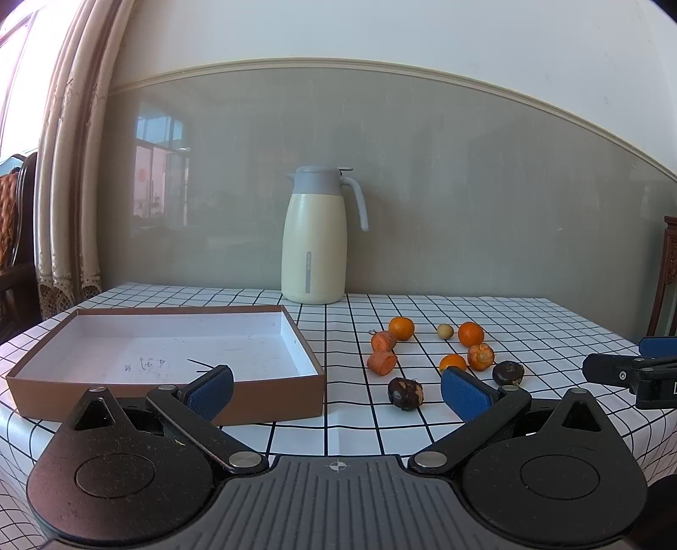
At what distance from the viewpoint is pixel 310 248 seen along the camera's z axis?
1.964 feet

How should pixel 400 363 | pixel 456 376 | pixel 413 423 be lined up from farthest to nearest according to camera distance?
pixel 400 363
pixel 413 423
pixel 456 376

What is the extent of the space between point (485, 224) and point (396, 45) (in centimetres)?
52.2

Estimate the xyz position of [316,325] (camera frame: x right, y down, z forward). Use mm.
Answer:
(-35, 56, 520)

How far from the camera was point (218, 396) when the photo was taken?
0.118 metres

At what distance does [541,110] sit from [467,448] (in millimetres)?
975

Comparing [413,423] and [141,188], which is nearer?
[413,423]

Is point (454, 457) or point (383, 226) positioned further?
point (383, 226)

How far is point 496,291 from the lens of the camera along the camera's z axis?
764 millimetres

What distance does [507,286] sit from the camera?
0.762m

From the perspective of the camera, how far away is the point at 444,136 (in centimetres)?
67.0

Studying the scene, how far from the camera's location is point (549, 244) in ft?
2.423

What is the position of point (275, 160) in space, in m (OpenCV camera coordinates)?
(-0.143, -0.302, 0.672)

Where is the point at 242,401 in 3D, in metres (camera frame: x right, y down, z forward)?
(-0.083, 0.095, 0.256)

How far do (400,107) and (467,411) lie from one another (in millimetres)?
734

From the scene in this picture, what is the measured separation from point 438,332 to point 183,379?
0.374 m

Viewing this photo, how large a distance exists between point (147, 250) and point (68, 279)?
23.7cm

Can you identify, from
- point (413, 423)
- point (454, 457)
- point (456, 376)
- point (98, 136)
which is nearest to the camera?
point (454, 457)

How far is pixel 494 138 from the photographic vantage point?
0.672 m

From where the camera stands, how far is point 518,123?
2.169 ft

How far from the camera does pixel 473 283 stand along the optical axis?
75.6 cm

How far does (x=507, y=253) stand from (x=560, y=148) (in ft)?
1.240

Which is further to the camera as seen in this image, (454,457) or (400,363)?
(400,363)
